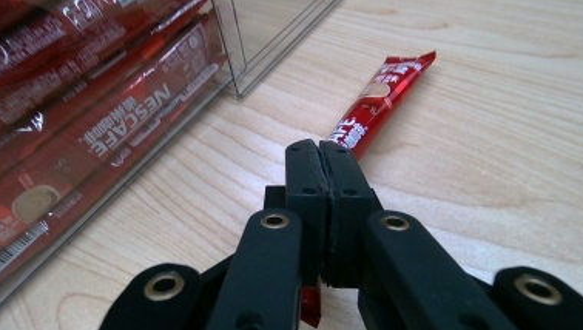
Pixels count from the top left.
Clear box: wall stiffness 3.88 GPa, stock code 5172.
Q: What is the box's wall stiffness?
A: The box's wall stiffness is 3.88 GPa.
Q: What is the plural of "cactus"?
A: Cacti or cactuses.
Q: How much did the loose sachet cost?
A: Can't tell from the photo.
Q: Identify whichever of the red coffee sachet stick at (381, 96) and the point at (13, 151) lies farther from the camera.
A: The red coffee sachet stick at (381, 96)
Q: How far does the camera sit from the point at (384, 121)? (Unit: centimetres)
A: 14.4 centimeters
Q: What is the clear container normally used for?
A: It is normally used for storing and displaying small items.
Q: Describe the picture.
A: A black gripper is over a red sachet on a light wood-grain surface, beside a clear box holding more red Nescafé sachets.
